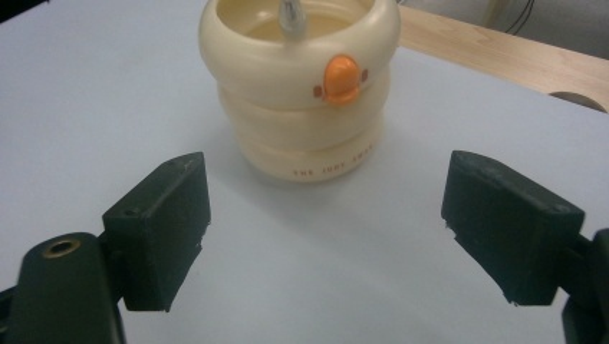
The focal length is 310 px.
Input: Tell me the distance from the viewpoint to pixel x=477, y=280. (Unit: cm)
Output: That's 16.6cm.
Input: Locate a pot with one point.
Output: x=300, y=86
